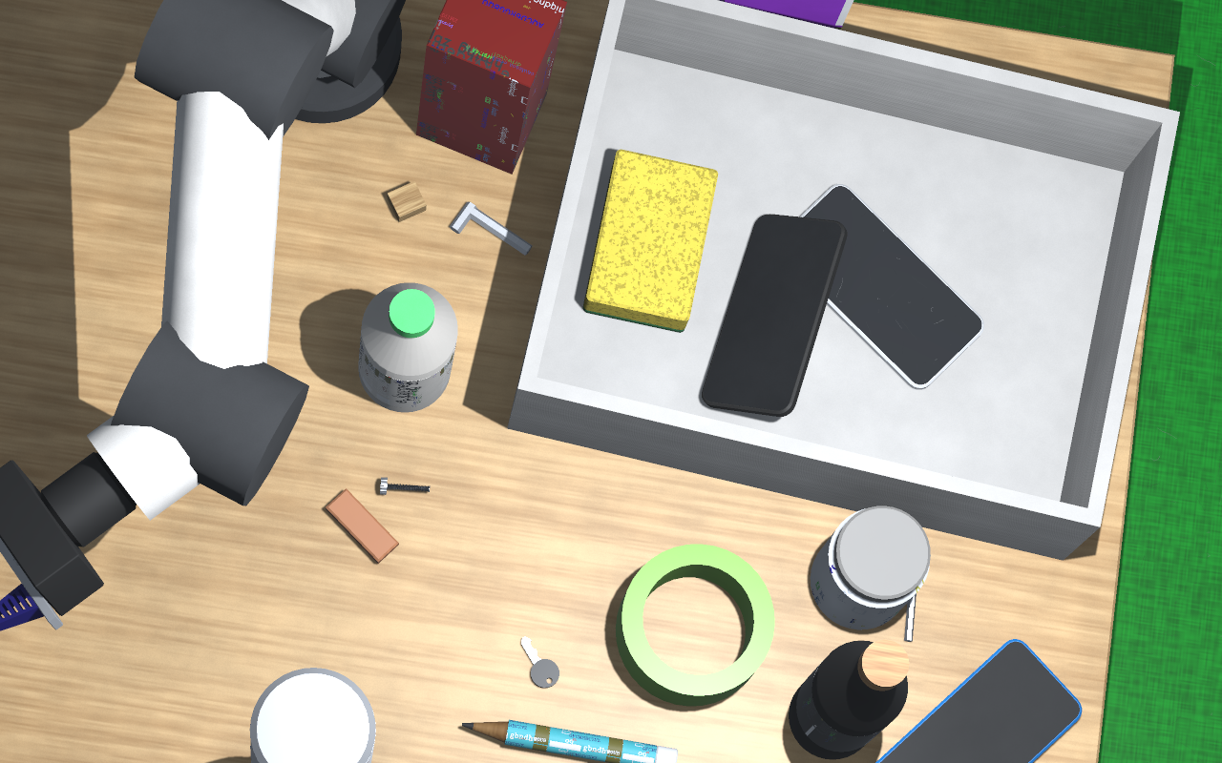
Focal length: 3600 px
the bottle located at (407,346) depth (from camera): 2.38 m
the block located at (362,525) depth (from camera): 2.48 m
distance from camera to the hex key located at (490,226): 2.54 m
